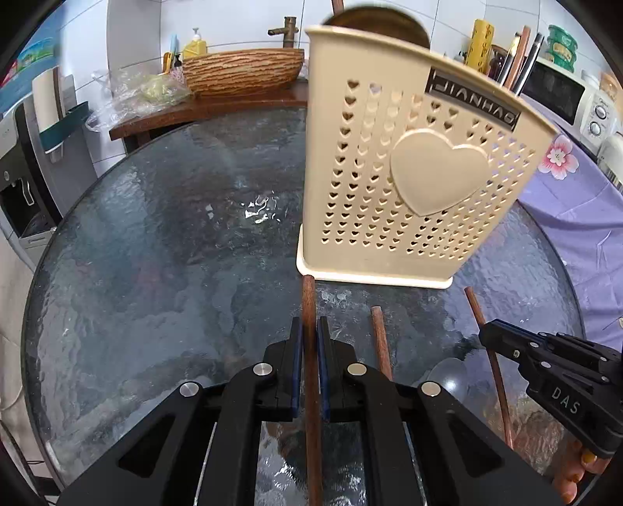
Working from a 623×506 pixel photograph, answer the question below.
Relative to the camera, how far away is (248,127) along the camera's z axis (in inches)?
14.69

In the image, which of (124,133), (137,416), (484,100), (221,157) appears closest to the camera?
(484,100)

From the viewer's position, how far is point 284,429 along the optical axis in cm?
11.3

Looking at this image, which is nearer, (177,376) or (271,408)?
(271,408)

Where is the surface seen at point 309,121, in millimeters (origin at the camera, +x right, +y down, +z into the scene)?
(-1, -61, 91)

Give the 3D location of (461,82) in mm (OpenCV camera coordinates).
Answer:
(61, -73, 62)

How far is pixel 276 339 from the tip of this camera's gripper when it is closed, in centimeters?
3.2

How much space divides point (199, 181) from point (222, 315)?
7.13 inches

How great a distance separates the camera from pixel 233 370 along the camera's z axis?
0.13 m

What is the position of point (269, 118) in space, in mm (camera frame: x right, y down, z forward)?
(-83, -284, 409)

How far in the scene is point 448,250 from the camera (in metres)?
0.15

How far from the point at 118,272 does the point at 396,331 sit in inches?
9.41

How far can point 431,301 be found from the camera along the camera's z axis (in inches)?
6.88

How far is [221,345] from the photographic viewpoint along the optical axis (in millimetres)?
141

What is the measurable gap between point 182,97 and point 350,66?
2.321 feet

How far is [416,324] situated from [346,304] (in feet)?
0.18

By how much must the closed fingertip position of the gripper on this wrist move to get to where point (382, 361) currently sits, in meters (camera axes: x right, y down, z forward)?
(0.046, 0.028, 0.006)

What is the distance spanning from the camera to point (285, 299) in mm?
168

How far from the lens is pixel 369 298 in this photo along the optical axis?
6.80 inches

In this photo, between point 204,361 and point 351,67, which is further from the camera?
point 204,361

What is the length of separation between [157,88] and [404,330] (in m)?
0.82

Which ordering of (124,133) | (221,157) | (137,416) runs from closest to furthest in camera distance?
1. (137,416)
2. (221,157)
3. (124,133)

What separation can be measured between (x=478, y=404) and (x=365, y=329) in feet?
0.37

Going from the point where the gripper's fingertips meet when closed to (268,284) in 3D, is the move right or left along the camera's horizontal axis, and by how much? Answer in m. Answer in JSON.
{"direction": "left", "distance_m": 0.031}

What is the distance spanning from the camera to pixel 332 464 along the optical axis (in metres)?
0.10

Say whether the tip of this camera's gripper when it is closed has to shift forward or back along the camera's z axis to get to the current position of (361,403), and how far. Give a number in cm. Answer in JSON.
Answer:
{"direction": "back", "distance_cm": 6.3}

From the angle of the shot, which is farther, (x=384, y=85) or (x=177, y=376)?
(x=177, y=376)
